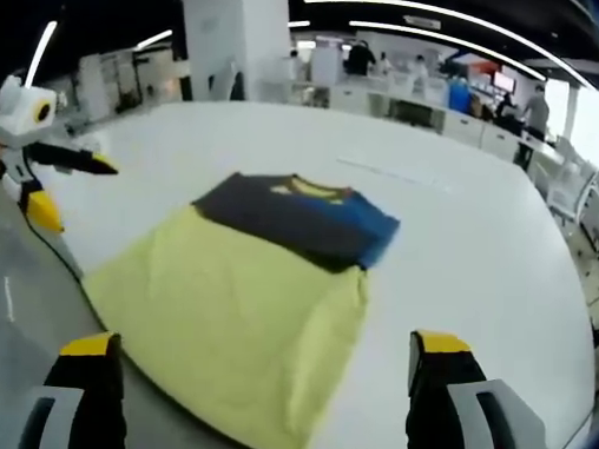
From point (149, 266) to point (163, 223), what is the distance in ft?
0.33

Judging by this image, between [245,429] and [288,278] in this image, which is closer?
[245,429]

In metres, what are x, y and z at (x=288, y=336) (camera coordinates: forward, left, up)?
(0.242, 0.009, -0.116)

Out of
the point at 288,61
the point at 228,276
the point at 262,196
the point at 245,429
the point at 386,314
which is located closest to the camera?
the point at 245,429

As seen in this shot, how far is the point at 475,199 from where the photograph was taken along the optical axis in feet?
1.65

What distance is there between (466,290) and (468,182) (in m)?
0.43

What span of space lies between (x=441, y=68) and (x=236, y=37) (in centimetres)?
464.2

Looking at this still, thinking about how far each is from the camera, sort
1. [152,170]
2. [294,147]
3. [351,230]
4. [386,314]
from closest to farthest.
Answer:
[386,314]
[351,230]
[152,170]
[294,147]

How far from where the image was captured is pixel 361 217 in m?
0.41

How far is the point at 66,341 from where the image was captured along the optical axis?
18.6 centimetres

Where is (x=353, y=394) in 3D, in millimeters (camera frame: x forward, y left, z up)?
(194, -57, -159)

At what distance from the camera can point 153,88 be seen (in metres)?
4.58

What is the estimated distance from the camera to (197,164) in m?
0.60

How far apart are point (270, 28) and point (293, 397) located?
3.50m

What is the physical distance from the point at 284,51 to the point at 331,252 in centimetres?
345.1

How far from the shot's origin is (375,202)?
464 mm

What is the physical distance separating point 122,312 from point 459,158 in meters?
0.98

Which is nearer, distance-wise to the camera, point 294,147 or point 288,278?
point 288,278

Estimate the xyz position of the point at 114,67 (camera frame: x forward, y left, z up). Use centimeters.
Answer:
(382.0, 416.8, 380.6)

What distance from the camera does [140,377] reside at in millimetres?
185

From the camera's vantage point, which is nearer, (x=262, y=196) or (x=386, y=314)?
(x=386, y=314)

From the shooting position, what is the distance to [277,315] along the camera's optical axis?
0.866ft

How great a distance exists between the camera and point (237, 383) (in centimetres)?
19.7
